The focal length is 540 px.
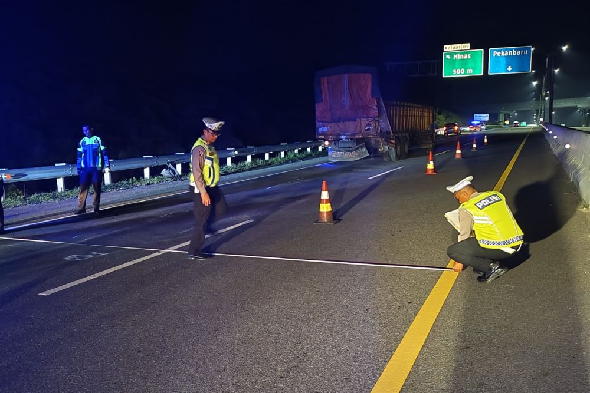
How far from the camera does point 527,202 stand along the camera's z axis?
10.6 m

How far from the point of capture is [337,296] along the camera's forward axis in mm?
5352

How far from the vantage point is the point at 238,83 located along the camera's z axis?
53969mm

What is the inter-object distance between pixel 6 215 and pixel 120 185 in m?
4.75

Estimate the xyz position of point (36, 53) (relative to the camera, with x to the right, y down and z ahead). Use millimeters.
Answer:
(-17067, -9458, 35531)

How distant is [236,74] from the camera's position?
56875 mm

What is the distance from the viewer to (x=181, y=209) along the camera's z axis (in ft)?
37.7

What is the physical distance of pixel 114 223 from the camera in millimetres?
9953

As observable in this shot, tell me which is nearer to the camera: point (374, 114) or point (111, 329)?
point (111, 329)

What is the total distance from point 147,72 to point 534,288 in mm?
40305

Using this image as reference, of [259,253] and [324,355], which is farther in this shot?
[259,253]

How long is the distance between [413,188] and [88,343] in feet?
33.7

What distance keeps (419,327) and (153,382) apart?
2.17m

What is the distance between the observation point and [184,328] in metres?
4.66

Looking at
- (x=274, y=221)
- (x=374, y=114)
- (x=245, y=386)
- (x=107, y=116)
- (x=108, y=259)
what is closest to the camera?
(x=245, y=386)

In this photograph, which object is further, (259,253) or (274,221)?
(274,221)

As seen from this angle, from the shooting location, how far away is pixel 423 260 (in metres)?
6.63

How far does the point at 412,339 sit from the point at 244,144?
3212 cm

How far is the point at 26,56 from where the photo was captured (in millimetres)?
34594

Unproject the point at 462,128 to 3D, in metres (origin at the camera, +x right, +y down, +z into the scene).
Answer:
(24.07, -9.73, 77.25)

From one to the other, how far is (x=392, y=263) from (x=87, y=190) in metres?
7.18

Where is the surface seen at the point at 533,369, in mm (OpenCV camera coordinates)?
(1647, 1193, 3717)

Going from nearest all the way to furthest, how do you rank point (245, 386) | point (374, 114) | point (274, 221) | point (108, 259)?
point (245, 386)
point (108, 259)
point (274, 221)
point (374, 114)
